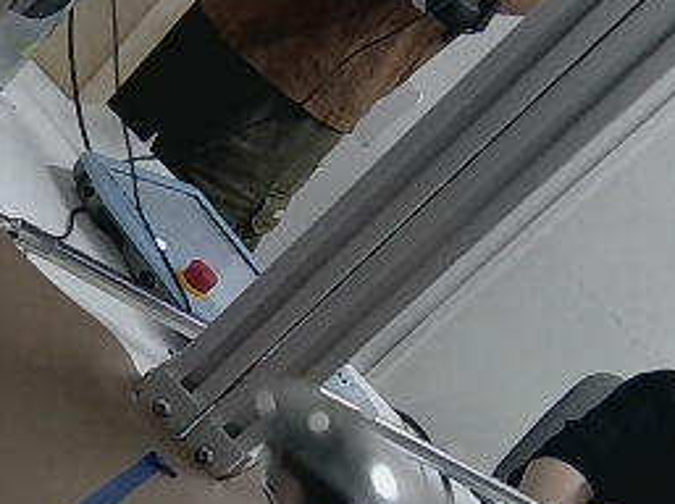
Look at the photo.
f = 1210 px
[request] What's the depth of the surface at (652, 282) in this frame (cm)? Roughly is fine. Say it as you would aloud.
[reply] Two hundred fifty-one centimetres.
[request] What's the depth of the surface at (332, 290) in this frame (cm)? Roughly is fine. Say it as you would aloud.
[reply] Fifty-nine centimetres.
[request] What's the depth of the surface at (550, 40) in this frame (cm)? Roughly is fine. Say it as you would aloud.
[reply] Fifty-six centimetres.
